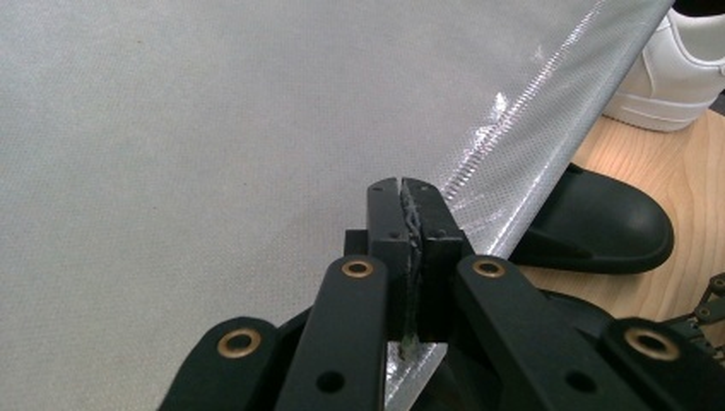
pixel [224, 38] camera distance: 0.172 m
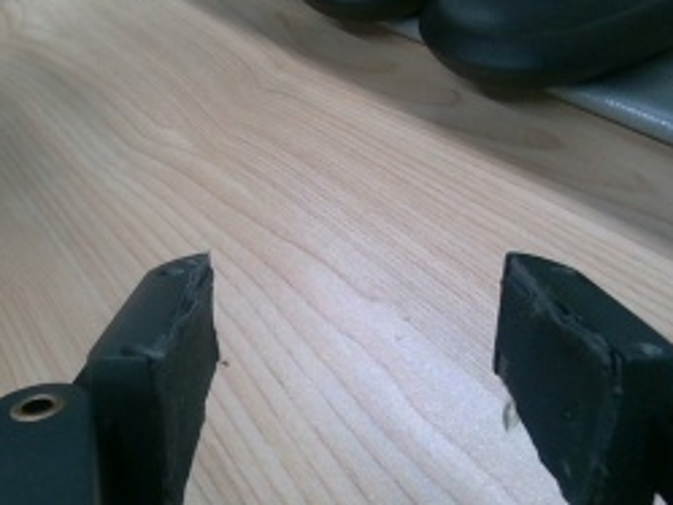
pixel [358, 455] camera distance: 0.172 m
